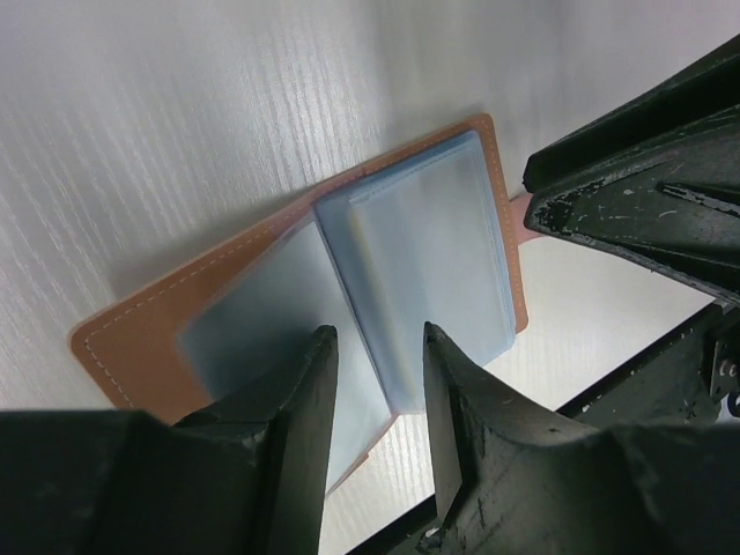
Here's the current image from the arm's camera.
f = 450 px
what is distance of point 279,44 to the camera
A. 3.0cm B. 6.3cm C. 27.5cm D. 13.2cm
D.
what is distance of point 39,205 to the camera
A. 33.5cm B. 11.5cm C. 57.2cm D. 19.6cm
B.
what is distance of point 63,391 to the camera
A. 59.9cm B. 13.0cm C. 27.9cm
B.
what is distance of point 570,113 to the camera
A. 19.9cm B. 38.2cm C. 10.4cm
A.
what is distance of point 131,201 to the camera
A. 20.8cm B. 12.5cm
B.
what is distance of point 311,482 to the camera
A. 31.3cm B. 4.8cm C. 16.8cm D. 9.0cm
D.
